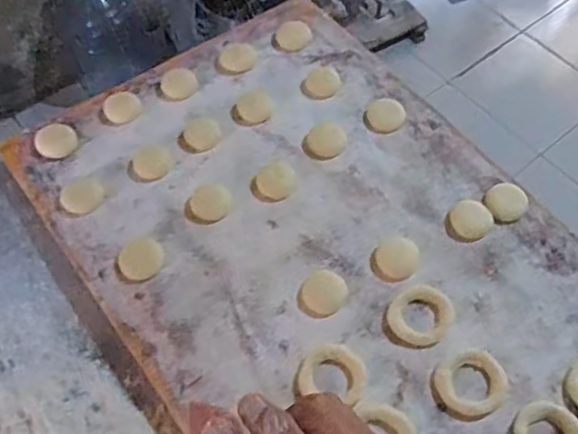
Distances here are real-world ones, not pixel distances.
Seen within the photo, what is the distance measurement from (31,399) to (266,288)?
23.4cm

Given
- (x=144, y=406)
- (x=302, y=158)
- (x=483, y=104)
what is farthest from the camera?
(x=483, y=104)

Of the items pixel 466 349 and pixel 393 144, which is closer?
pixel 466 349

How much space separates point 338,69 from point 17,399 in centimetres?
50.1

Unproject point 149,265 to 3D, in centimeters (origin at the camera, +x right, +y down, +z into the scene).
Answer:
(-13.8, 4.8, 57.6)

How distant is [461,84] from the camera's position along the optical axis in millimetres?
1960

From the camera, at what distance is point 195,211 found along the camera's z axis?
1.990ft

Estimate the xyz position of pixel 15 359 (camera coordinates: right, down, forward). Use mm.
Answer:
(-258, 135, 548)

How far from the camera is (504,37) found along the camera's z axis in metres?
2.256

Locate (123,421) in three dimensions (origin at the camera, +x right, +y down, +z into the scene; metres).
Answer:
(-0.148, 0.184, 0.516)

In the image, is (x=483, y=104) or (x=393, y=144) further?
(x=483, y=104)

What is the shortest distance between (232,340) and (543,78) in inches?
70.44

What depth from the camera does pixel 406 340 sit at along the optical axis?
1.726ft

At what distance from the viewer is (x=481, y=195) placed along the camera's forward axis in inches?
24.18

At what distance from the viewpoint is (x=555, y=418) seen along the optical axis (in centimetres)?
48.6

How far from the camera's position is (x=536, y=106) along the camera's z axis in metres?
1.929

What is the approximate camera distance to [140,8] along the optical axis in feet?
6.280

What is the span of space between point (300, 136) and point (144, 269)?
22.6 cm

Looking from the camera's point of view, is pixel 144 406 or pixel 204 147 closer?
pixel 144 406

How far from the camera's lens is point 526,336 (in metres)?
0.528

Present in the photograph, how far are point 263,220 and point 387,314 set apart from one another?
0.528 feet

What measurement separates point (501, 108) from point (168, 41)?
113.2 cm

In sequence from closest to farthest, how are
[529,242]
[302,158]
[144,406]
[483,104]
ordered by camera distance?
[144,406], [529,242], [302,158], [483,104]
